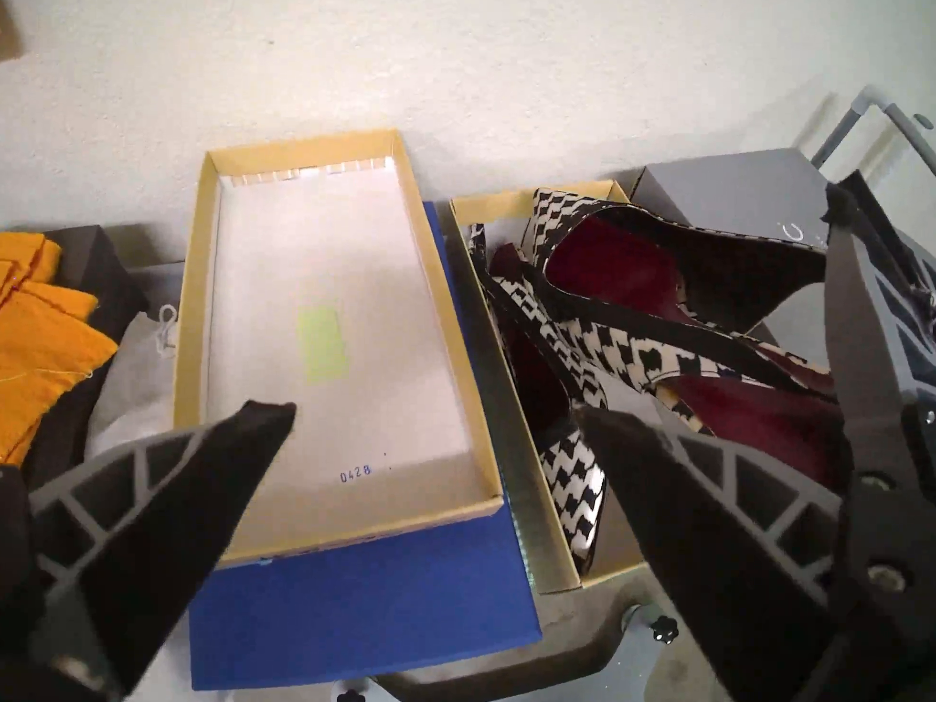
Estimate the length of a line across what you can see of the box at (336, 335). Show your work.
Physical size: about 16.0 cm
Edge pixels: (175, 369), (454, 311)
Size in pixels = sqrt((454 - 175)^2 + (369 - 311)^2) = 285 px
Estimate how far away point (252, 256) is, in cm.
32.3
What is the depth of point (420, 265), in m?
0.32
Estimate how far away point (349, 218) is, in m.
0.35
